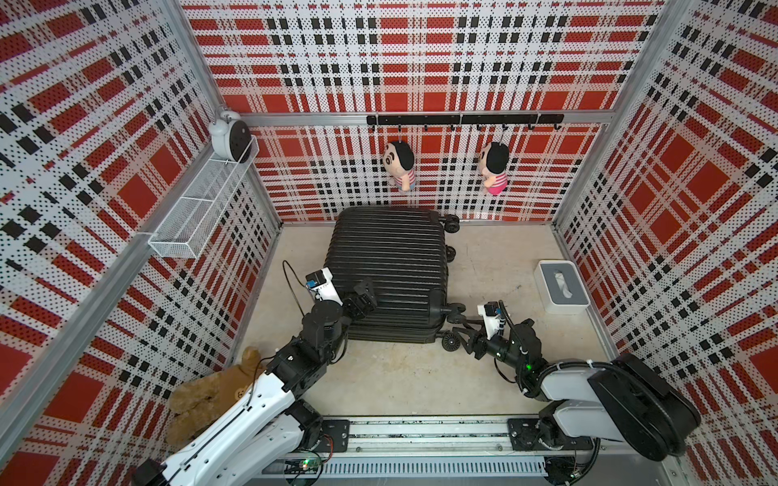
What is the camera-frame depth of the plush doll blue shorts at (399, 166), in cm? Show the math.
Opposite edges: (383, 166), (415, 166)
Actual size ≈ 10.5 cm
Size in pixels = 415 - 383 = 32 px
Focal length ≈ 300 px
Distance = focal length · actual size / size in pixels = 300 · 10.5 / 32 = 98.4 cm
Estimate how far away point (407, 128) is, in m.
0.968
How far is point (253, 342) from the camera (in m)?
0.910
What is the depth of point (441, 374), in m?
0.862
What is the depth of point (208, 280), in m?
0.856
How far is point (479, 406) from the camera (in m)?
0.807
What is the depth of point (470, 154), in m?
1.055
